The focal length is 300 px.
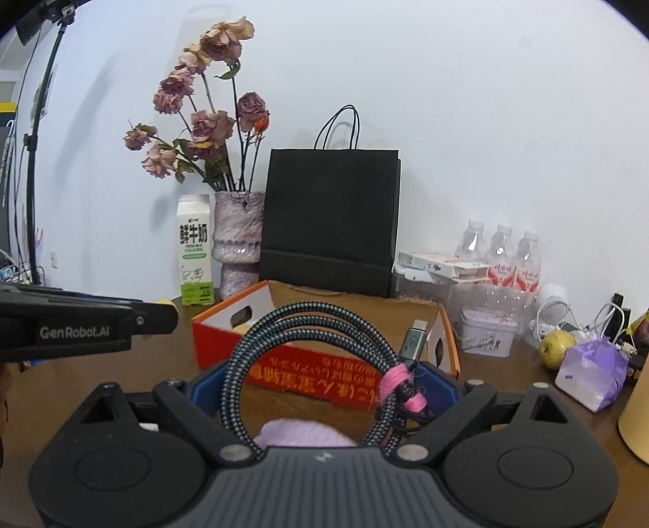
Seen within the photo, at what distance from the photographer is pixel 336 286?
0.551 metres

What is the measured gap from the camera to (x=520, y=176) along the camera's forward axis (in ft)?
1.623

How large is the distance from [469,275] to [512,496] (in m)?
0.468

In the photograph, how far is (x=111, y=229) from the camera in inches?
34.47

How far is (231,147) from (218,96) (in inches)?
7.80

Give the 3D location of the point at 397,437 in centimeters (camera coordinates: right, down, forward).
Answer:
(3.1, 6.3, 11.8)

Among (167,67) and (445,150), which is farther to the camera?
(167,67)

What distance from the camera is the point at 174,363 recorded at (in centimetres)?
39.0

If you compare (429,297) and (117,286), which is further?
(117,286)

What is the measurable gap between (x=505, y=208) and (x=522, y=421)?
0.599m

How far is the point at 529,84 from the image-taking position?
42.1 centimetres

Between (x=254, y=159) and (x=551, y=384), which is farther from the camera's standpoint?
(x=254, y=159)

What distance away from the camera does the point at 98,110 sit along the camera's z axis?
777mm

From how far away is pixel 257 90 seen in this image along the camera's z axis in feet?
1.994

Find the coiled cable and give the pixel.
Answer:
[308,358]

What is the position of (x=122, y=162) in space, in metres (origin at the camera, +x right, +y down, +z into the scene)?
(-0.698, -0.446, 0.790)

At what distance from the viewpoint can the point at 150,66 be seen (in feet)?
2.185

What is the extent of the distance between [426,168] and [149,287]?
2.874 ft
